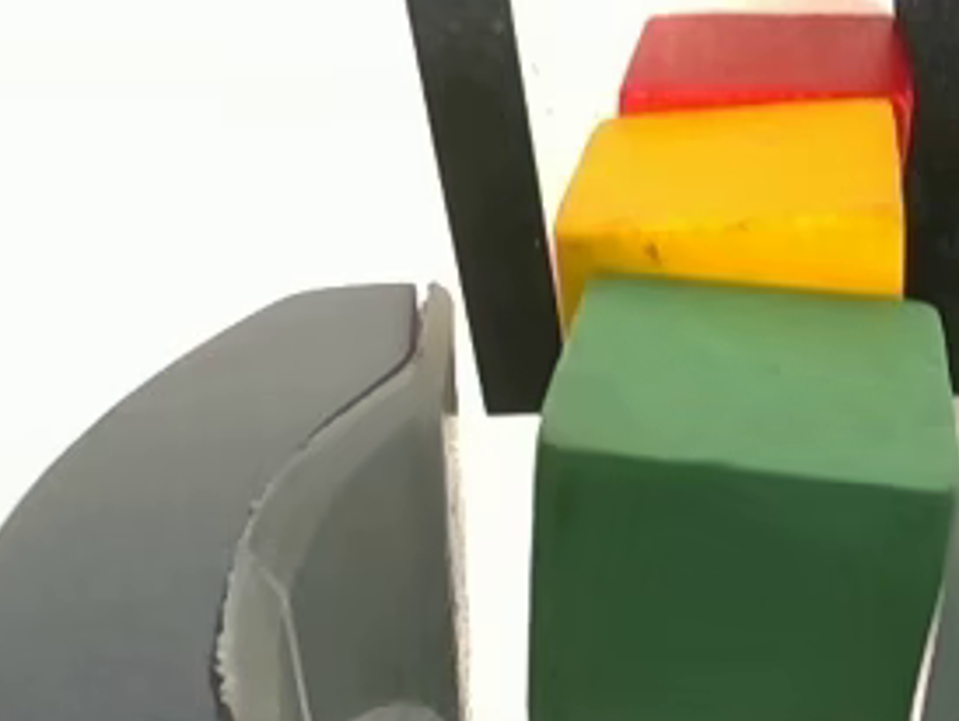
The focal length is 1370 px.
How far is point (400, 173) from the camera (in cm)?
25.2
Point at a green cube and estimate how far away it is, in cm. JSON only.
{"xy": [743, 442], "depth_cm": 12.4}
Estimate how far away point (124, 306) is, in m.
0.282
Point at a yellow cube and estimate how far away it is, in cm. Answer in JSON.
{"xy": [761, 197], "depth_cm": 15.9}
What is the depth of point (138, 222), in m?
0.271
